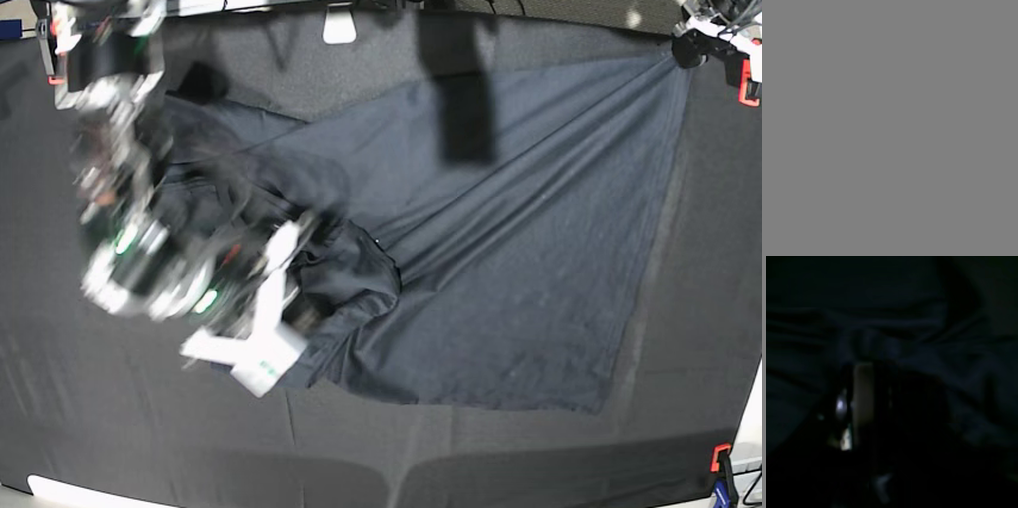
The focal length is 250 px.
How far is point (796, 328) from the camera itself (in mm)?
245

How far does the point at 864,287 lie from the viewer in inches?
10.55

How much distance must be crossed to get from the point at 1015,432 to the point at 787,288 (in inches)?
10.62

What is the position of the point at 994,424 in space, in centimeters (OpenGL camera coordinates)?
(9.6, -4.0, -24.5)

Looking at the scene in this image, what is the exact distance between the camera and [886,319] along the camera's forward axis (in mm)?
266

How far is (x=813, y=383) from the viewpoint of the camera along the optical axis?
9.41 inches

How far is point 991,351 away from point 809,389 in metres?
0.198

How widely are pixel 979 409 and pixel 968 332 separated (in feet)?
0.293

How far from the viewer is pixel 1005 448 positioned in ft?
0.797

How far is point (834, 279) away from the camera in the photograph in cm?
26.3

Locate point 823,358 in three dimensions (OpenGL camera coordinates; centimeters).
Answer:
(-7.0, 2.4, -24.6)

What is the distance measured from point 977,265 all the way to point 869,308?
0.140m

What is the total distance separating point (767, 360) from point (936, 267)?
0.211 meters

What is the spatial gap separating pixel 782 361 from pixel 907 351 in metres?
0.126

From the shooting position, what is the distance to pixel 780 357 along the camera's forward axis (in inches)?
9.33

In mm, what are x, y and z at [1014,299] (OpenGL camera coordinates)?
(140, 95, -300)

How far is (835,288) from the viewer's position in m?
0.261

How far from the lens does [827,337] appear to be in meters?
0.250
